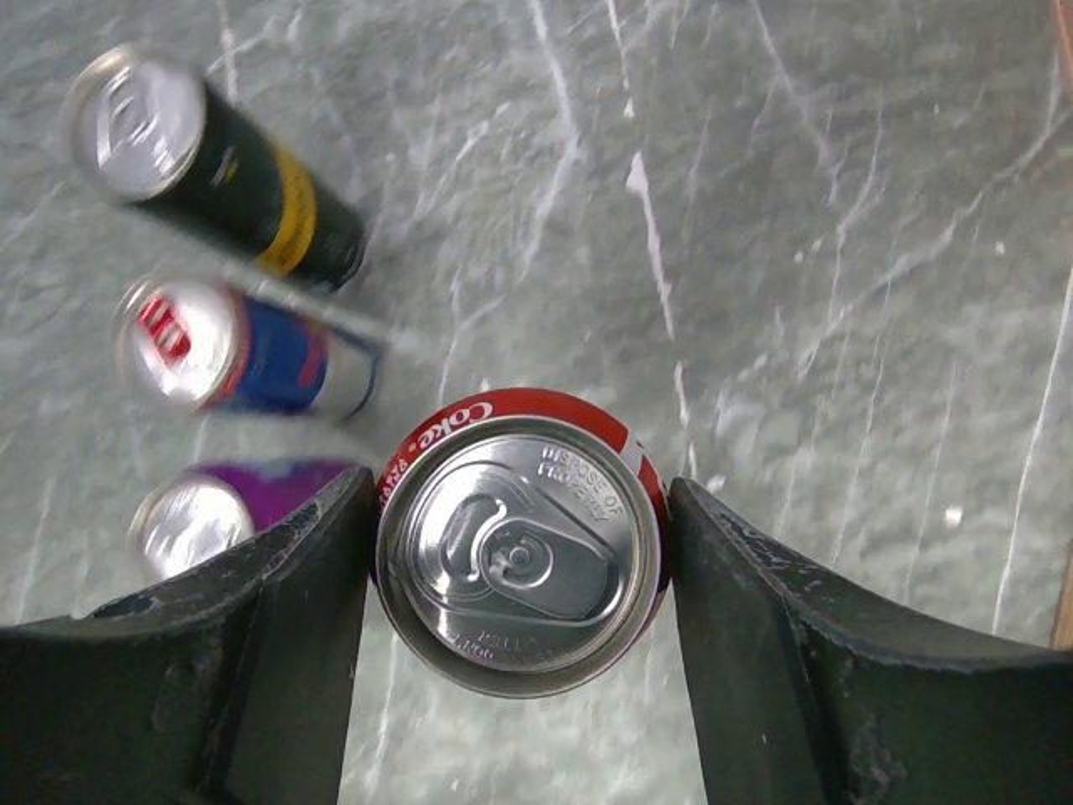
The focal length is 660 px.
the black can at pixel (x=155, y=135) aperture needed: 1.8 inches
the blue can at pixel (x=198, y=342) span across: 1.7 inches
the black can at pixel (x=155, y=135) length estimate: 5.6 inches
farther from lens, the blue can at pixel (x=198, y=342) or the Coke can at pixel (x=523, y=577): The blue can
estimated width of the Coke can at pixel (x=523, y=577): 2.1 inches
